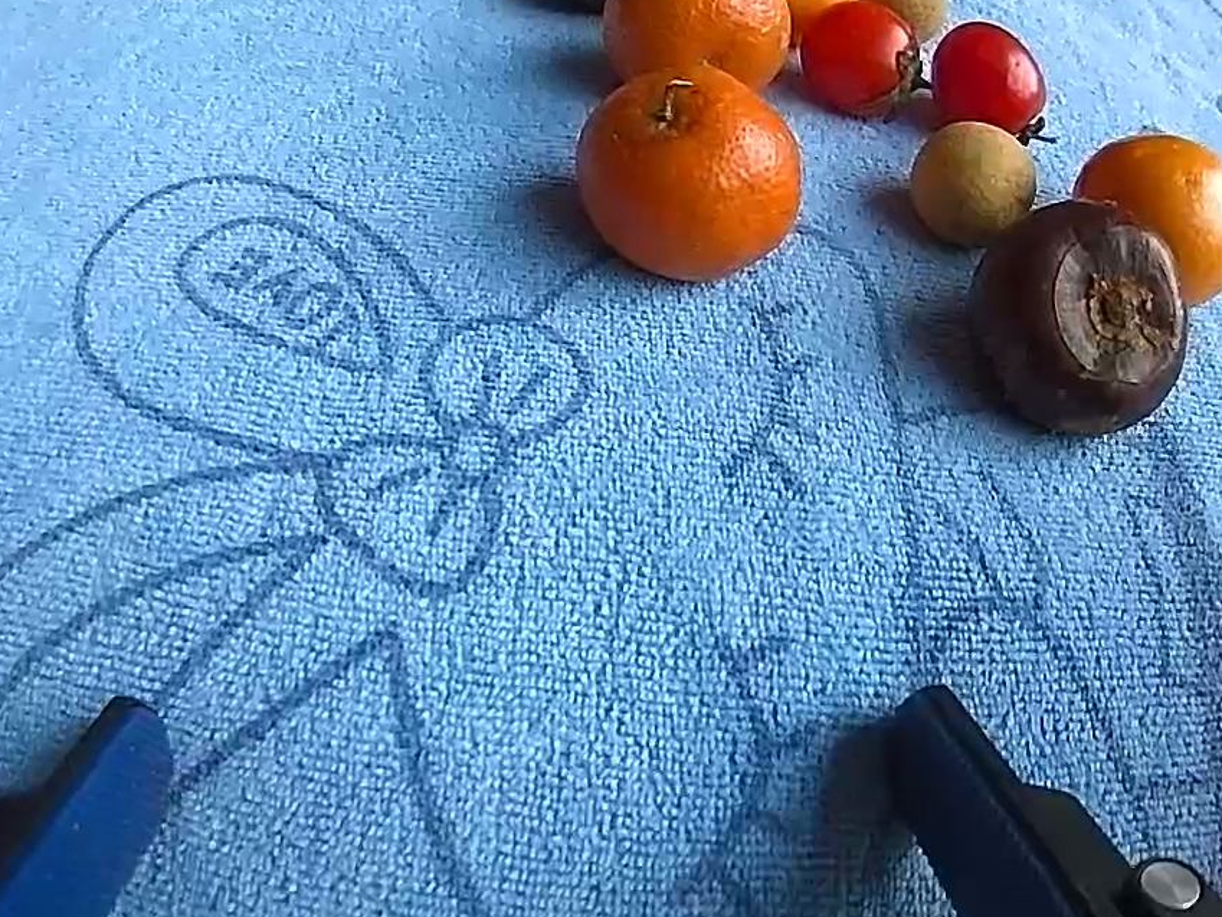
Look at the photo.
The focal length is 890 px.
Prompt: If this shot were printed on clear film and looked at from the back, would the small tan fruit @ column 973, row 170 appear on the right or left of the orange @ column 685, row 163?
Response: left

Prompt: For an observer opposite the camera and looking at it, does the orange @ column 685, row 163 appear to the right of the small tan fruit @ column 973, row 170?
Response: yes

